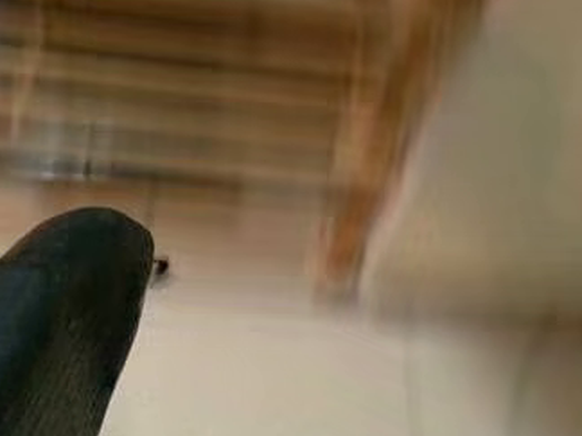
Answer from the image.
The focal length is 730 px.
Checking the surface at [545, 375] against the surface at [106, 268], the one with less depth is the surface at [106, 268].
